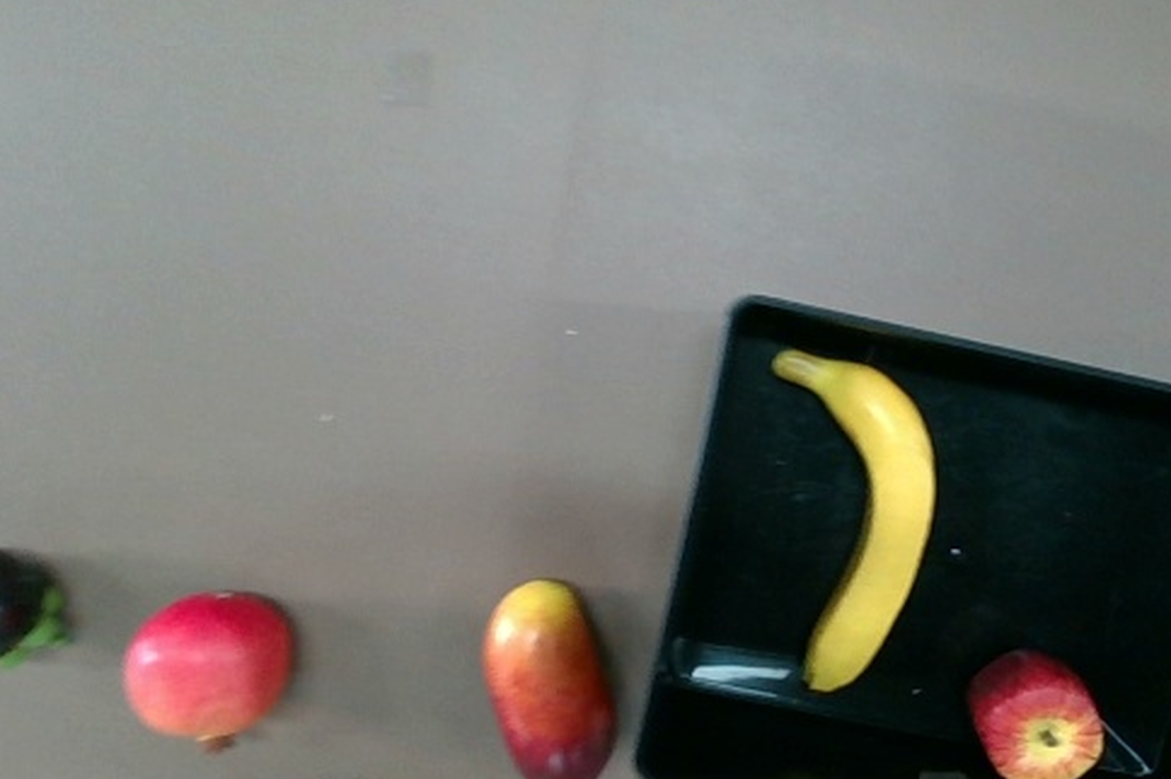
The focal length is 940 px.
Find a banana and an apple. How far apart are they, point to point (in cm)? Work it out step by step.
Banana: at (874, 410), depth: about 49.4 cm
Apple: at (1029, 705), depth: about 49.4 cm
Difference across the image: about 17.6 cm
Depth difference = 49.4 - 49.4 = 0.0 cm
Distance = sqrt(difference across the image^2 + depth difference^2) = sqrt(17.6^2 + 0.0^2) = 17.6 cm
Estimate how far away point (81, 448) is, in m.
0.532
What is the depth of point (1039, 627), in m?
0.549
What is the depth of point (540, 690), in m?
0.501
